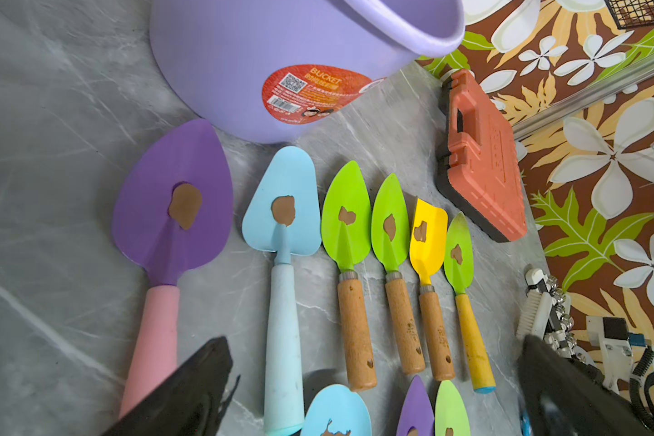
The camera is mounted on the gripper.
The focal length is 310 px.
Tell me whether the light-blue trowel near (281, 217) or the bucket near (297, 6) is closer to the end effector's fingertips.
the bucket
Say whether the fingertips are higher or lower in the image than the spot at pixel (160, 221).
lower
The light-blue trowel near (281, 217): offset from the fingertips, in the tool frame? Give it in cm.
left: 7.9 cm / down: 5.8 cm / forward: 16.5 cm
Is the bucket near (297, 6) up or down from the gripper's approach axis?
up
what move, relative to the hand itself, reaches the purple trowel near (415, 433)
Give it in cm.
right: 4.0 cm / down: 23.0 cm / forward: 9.1 cm
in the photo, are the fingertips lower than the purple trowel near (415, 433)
no
